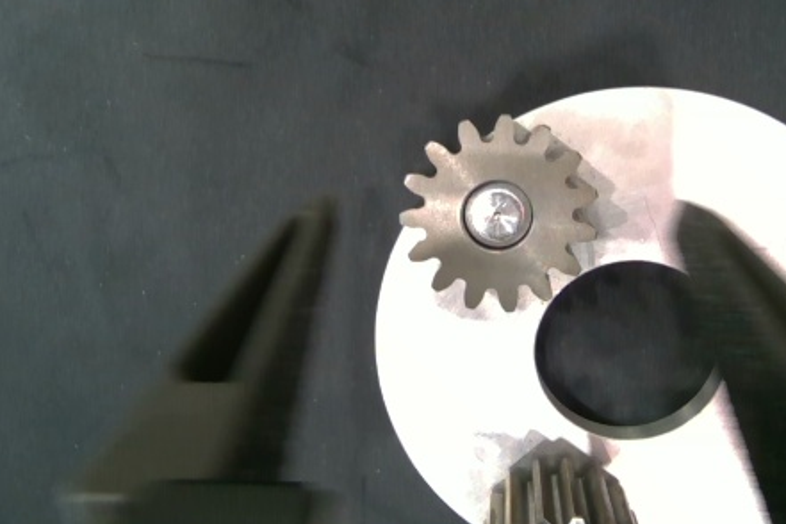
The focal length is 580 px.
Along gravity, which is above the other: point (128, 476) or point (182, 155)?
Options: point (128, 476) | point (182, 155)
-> point (128, 476)
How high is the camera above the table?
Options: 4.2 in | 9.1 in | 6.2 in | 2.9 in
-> 6.2 in
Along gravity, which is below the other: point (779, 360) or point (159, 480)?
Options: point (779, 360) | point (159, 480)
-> point (779, 360)
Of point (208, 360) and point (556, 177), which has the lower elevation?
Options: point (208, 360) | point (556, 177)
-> point (556, 177)
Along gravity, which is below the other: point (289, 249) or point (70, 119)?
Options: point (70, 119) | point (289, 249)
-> point (70, 119)
